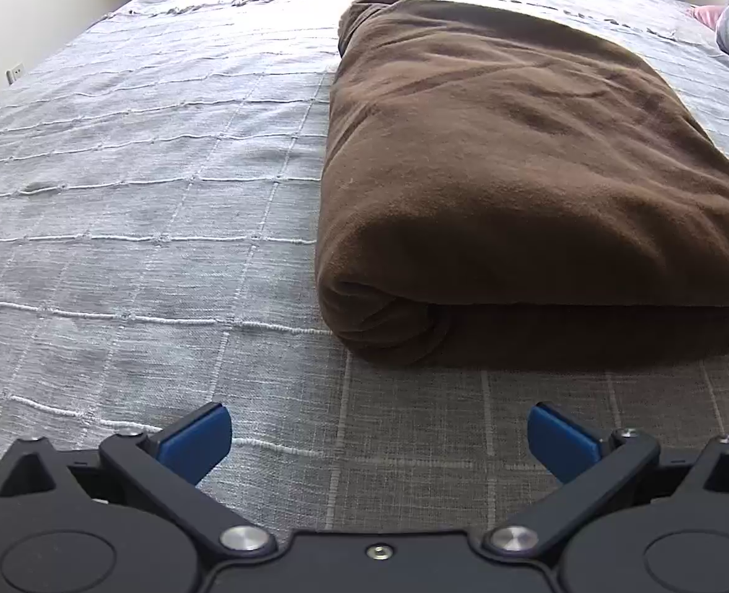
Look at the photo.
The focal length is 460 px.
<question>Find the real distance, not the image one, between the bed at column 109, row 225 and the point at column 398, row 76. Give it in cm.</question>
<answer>That's roughly 23.2 cm.</answer>
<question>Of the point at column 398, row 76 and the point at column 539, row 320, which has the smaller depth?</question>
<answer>The point at column 539, row 320 is the nearer one.</answer>
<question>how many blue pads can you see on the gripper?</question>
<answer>two blue pads</answer>
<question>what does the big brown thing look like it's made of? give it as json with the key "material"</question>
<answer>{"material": "soft fabric"}</answer>
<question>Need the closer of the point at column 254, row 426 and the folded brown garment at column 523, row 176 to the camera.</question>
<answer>The folded brown garment at column 523, row 176, it seems.</answer>
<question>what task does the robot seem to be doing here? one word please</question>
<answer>folding</answer>
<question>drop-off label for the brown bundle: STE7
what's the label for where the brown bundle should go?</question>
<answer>the brown bundle should go to STE7.</answer>
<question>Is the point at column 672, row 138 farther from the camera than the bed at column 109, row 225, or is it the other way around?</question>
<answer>The bed at column 109, row 225 is further.</answer>
